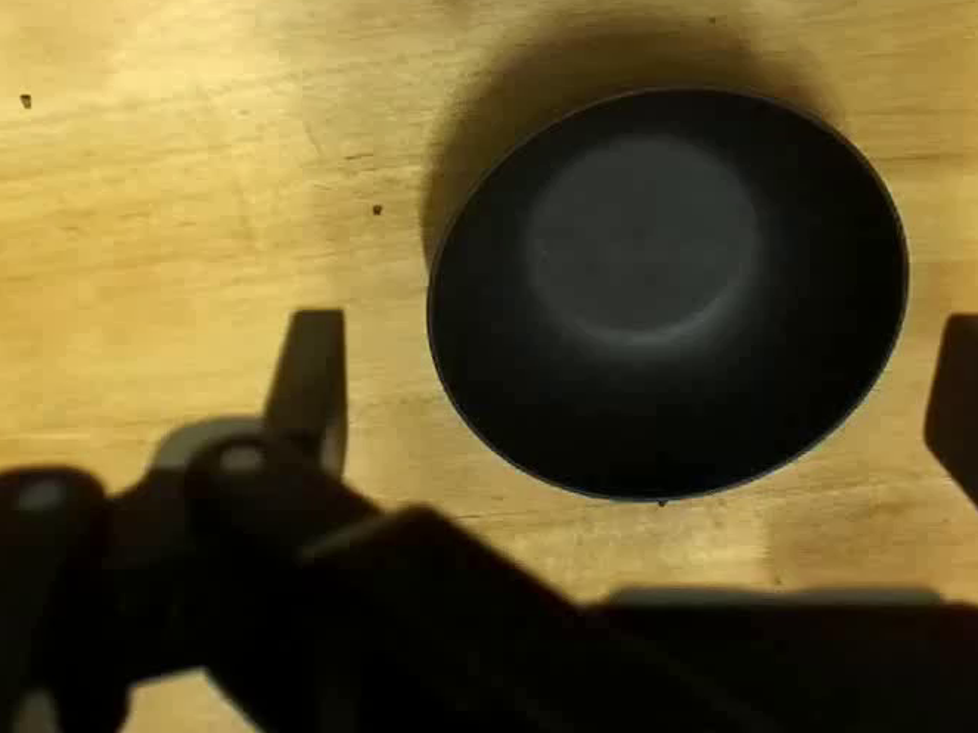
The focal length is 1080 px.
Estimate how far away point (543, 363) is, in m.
0.450
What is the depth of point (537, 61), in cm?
40.8
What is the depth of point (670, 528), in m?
0.516
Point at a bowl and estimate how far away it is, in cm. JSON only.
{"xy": [667, 282], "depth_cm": 44.5}
